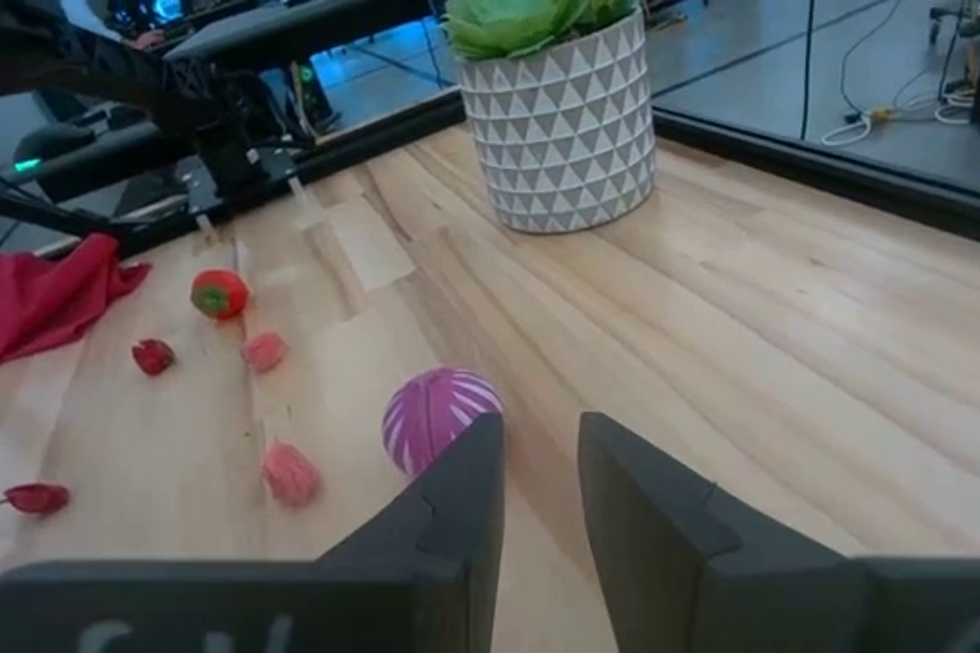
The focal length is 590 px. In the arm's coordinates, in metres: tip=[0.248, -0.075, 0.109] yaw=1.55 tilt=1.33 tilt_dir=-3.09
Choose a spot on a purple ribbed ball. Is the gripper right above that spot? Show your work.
Purple ribbed ball: at (440, 416)
Going straight down, the gripper lands: below the picture
Error right in the picture ≈ -0.059 m
Error up in the picture ≈ 0.107 m
Picture right, in the arm's axes = (cos(yaw), sin(yaw)) = (cos(1.55), sin(1.55)) = (0.021, 1.000)
Picture up, in the arm's axes = (-sin(yaw), cos(yaw)) = (-1.000, 0.021)
Move = error right × picture right + error up × picture up = -0.059 × (0.021, 1.000) + 0.107 × (-1.000, 0.021) = (-0.108, -0.057) m
New position = tip + move = (0.248, -0.075) + (-0.108, -0.057) = (0.140, -0.132) m
Length of the move = √((-0.108)² + (-0.057)²) = 0.122 m
Lined up (within 0.02 m)? 0.122 ≥ 0.02, so no
